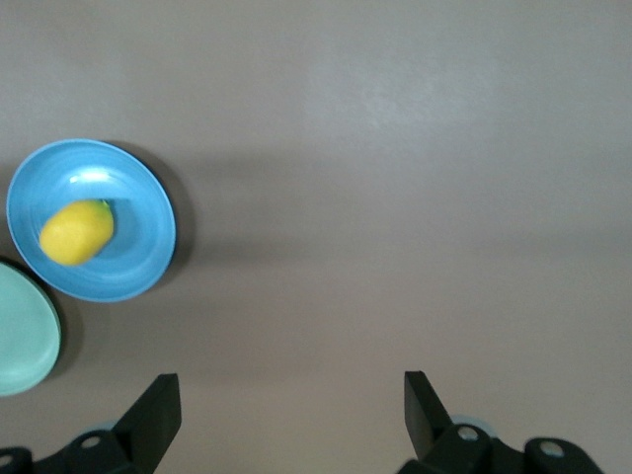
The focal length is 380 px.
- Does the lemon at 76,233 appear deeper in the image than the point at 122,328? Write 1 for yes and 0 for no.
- 0
